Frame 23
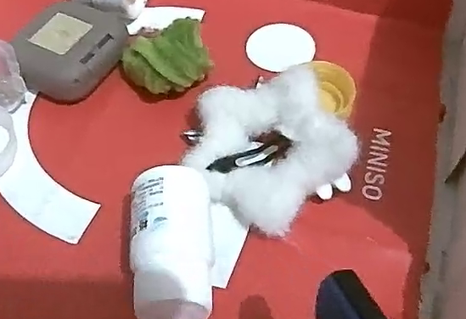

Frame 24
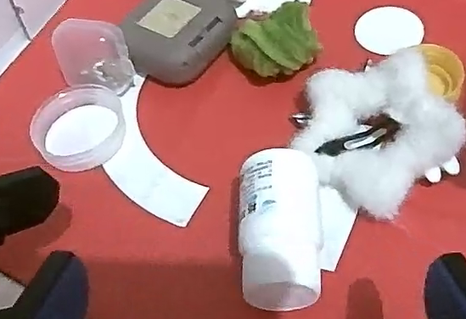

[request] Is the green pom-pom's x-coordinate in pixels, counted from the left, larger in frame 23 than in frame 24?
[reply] no
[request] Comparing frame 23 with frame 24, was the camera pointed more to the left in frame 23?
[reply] no
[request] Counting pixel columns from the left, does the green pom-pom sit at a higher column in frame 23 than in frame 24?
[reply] no
